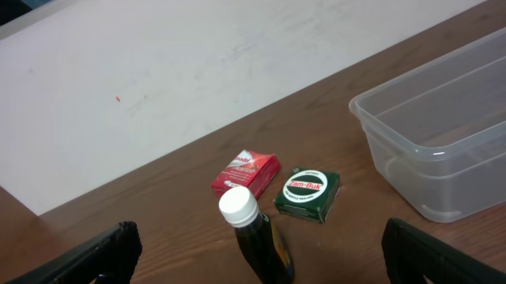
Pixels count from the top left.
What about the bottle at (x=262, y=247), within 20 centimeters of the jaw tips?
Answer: yep
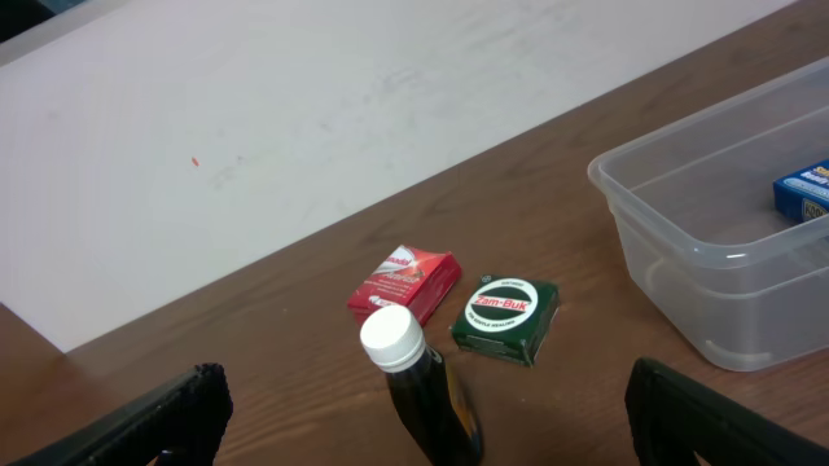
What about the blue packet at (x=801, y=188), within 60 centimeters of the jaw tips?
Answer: yep
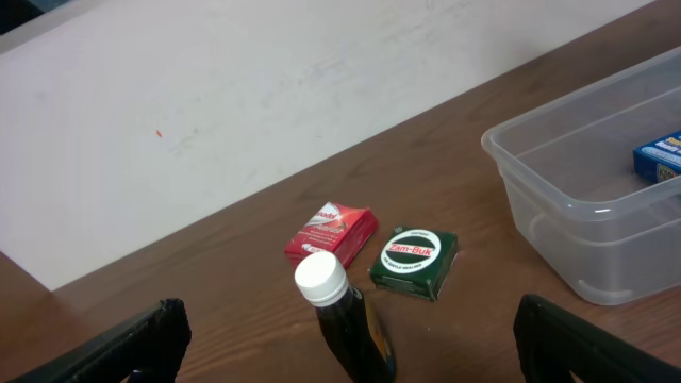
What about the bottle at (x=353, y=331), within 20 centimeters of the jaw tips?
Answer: yep
